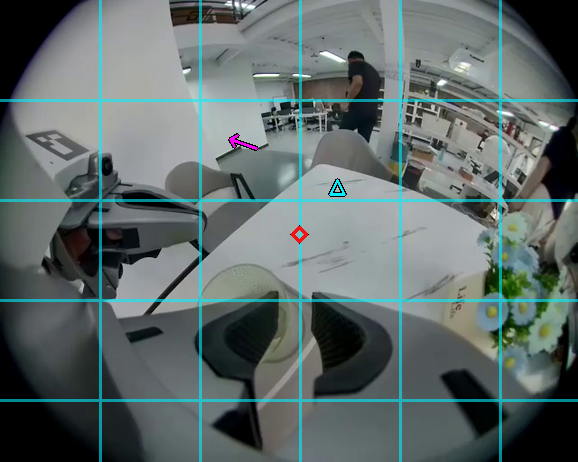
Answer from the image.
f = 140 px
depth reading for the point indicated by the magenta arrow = 123.7 in
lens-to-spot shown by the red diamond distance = 10.8 in
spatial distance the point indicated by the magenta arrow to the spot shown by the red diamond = 162.1 in
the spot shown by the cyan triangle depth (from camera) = 14.5 in
